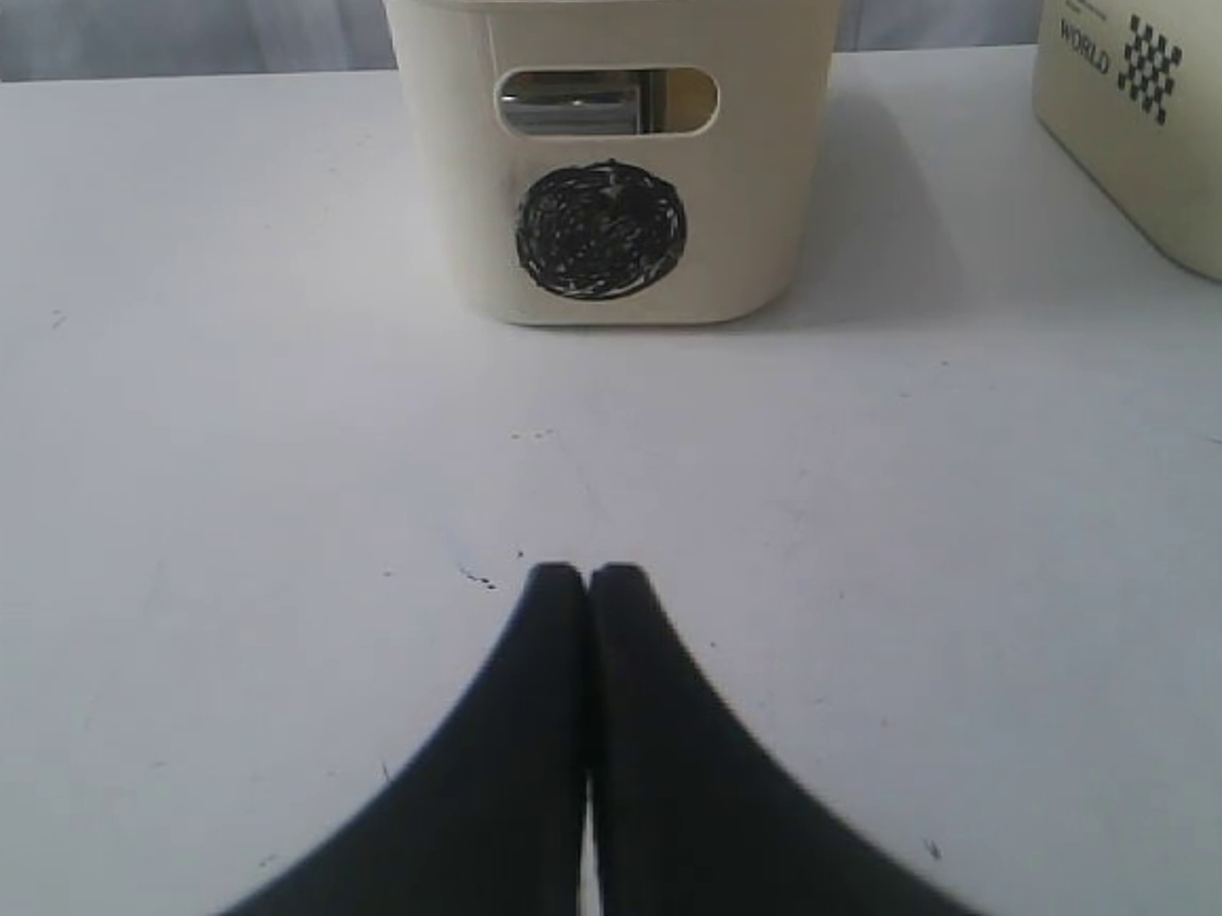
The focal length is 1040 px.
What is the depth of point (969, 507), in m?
0.35
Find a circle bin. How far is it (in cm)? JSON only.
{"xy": [615, 224], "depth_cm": 40.5}
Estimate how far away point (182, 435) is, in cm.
39.4
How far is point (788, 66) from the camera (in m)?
0.37
